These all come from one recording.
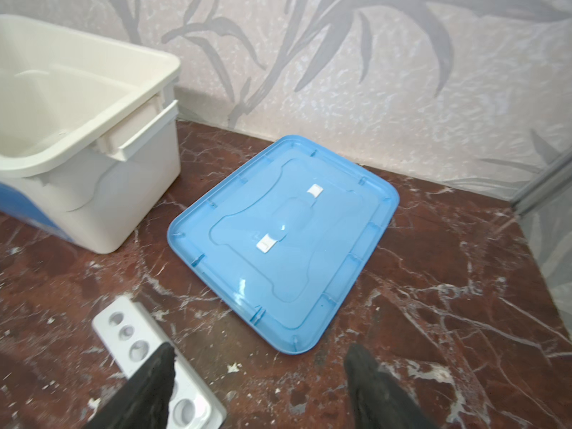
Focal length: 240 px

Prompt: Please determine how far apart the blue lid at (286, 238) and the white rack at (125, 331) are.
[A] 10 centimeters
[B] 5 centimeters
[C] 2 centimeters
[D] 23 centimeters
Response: [D]

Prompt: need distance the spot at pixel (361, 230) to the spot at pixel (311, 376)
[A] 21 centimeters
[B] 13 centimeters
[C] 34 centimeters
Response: [A]

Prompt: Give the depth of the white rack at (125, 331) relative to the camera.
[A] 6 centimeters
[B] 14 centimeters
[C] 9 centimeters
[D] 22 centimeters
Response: [D]

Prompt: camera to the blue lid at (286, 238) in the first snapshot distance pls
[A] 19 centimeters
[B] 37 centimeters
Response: [B]

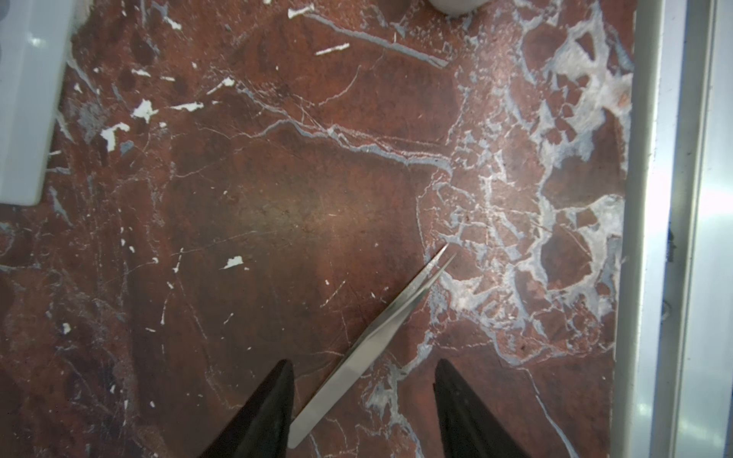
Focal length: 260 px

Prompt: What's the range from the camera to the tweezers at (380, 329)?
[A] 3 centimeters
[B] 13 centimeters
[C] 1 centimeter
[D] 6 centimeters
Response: [B]

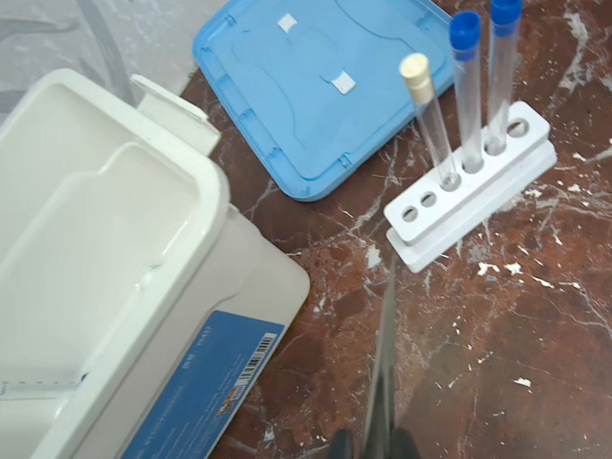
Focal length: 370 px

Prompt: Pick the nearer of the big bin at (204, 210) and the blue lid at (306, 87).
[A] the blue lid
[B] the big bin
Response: [B]

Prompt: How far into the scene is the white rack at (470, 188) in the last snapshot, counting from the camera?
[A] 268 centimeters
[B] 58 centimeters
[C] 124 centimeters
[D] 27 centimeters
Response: [D]

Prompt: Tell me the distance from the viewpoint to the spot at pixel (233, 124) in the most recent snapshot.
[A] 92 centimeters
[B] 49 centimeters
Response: [B]

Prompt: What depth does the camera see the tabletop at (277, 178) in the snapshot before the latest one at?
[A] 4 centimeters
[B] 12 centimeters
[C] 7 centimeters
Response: [B]

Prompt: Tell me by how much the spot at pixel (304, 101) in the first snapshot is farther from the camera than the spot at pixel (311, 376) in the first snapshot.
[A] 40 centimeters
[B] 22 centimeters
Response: [B]

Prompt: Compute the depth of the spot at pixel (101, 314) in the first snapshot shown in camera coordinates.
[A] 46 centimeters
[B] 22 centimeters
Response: [B]

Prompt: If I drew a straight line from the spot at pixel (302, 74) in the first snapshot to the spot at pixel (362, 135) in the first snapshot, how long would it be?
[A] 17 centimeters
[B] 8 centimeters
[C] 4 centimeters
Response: [A]

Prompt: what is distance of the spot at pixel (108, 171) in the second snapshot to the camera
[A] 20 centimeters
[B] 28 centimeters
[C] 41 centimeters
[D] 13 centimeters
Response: [D]

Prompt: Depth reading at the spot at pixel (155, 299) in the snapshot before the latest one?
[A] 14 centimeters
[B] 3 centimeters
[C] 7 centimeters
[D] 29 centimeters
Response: [A]

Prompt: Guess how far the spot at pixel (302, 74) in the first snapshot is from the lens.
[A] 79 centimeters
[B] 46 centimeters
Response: [B]

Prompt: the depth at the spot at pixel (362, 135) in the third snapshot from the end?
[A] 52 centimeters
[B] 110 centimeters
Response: [A]

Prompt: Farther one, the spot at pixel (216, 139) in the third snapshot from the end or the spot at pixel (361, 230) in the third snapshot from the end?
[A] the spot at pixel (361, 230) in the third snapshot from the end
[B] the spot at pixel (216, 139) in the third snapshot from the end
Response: [B]

